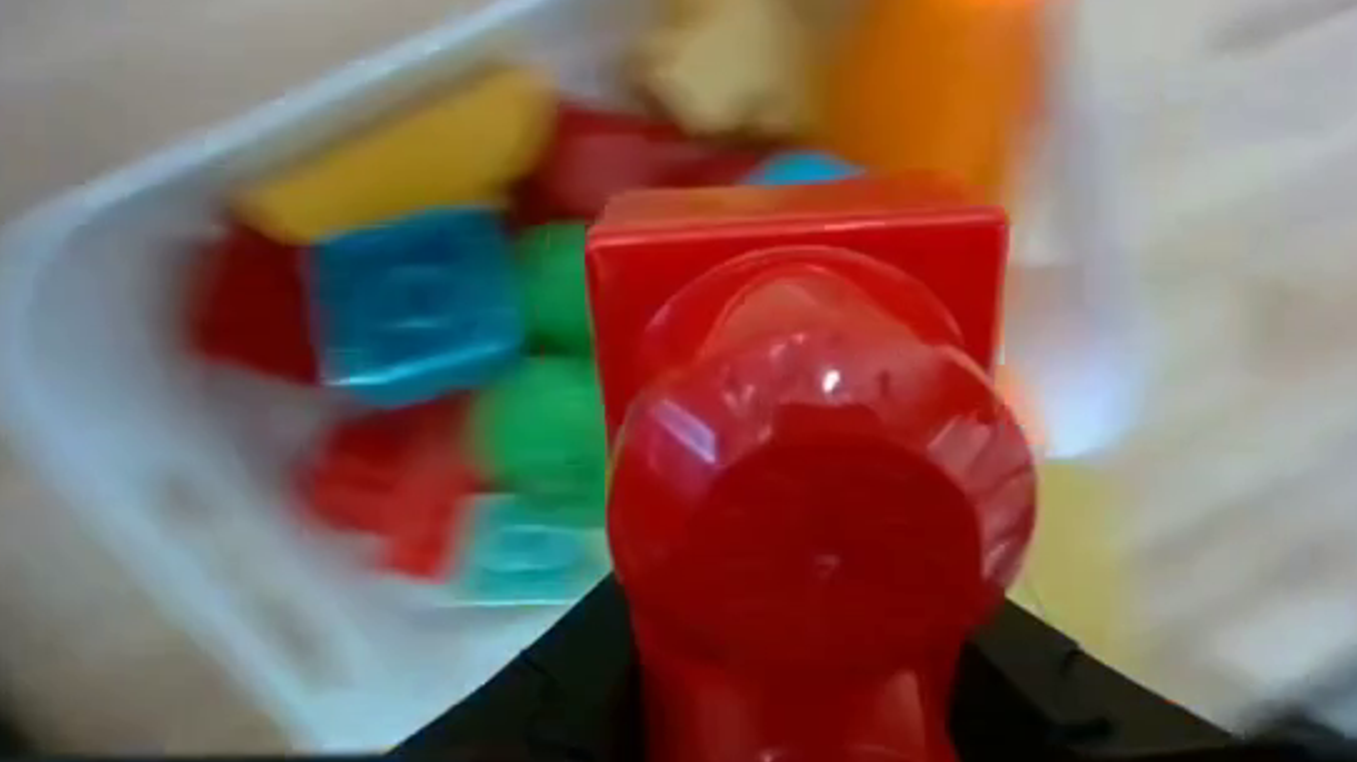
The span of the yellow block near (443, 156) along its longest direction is 64 millimeters.
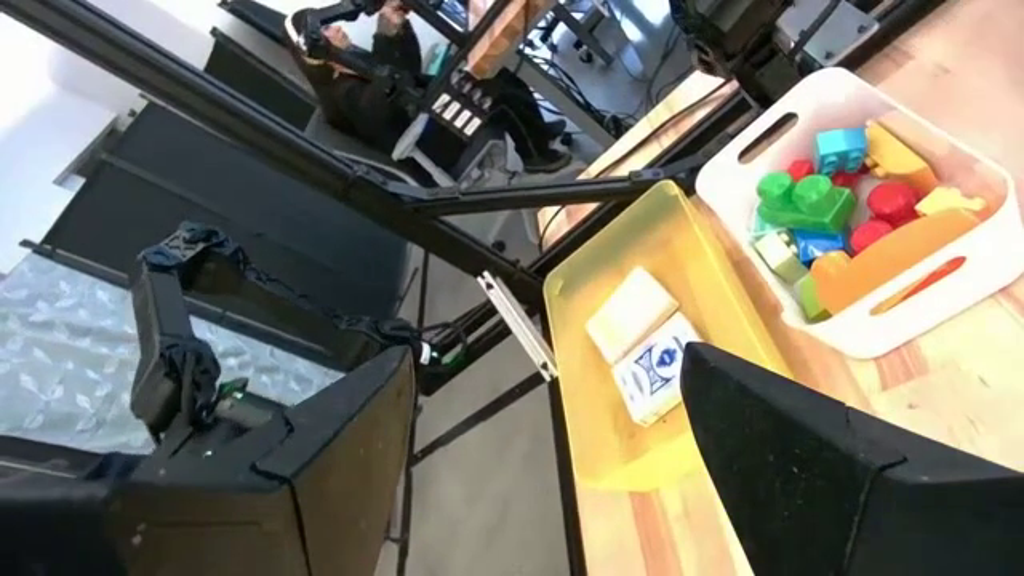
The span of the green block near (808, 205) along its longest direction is 70 millimeters.
